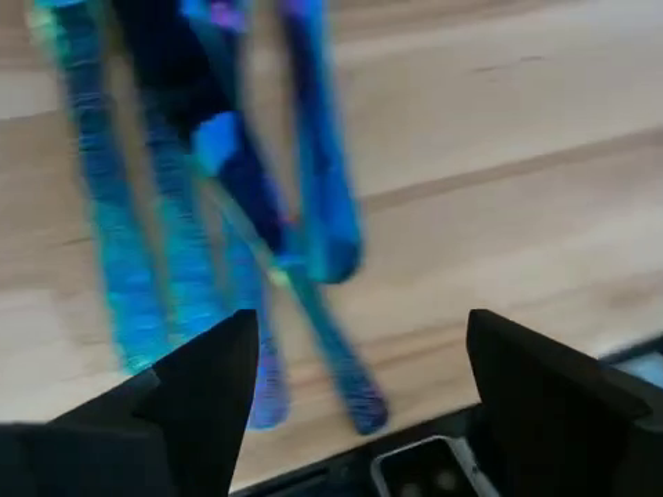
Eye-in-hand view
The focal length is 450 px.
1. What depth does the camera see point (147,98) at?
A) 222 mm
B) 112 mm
B
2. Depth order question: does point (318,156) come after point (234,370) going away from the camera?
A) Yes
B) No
A
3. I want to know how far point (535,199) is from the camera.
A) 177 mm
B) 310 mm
A
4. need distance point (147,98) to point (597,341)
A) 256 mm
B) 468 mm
A
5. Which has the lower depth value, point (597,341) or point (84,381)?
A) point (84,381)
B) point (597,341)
A
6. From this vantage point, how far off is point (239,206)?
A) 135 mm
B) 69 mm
A
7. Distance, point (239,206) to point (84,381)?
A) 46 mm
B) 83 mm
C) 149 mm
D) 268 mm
B
